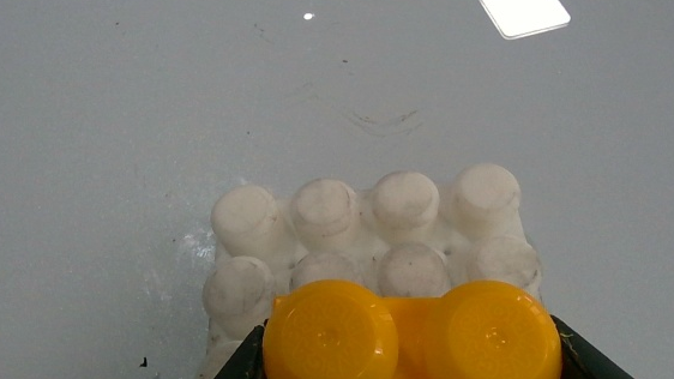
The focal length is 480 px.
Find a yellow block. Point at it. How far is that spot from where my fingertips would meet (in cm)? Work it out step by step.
Where the fingertips would meet: pixel (392, 320), depth ≈ 10.2 cm
Yellow block: pixel (461, 365), depth ≈ 8.7 cm
Forward = object depth − fingertip depth = 8.7 − 10.2 = -1.5 cm
Right of the fingertips ≈ 1.1 cm
Down from the fingertips ≈ 0.5 cm
Distance = √(forward² + right² + down²) = √((-1.5)² + 1.1² + 0.5²) = 1.9 cm
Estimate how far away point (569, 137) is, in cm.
22.8
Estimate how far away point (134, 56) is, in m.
0.28
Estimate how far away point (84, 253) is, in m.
0.21
